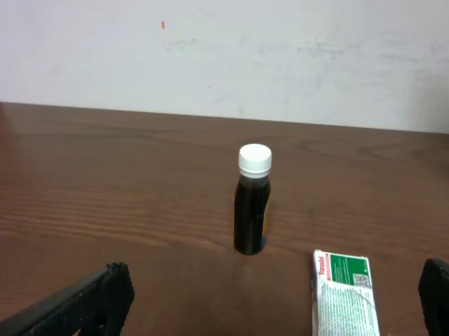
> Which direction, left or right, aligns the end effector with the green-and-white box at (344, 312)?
Right for the green-and-white box at (344, 312).
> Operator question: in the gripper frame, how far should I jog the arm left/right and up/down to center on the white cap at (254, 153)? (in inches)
The gripper should go 0.5 in left and 1.4 in down.
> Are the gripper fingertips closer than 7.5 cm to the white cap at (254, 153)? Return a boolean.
False
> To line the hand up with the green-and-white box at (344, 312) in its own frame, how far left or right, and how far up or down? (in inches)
Shift 2.3 in right and 5.1 in down.
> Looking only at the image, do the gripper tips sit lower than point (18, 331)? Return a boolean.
False.
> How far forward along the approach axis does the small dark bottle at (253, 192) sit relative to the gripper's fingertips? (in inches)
About 6.7 in.
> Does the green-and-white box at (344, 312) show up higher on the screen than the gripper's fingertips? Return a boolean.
False.
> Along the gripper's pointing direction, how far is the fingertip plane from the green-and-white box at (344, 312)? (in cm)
Around 9.0 cm to go.
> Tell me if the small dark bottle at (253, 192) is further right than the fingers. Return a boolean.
False
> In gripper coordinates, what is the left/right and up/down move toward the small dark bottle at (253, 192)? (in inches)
Shift 0.6 in left and 2.8 in down.
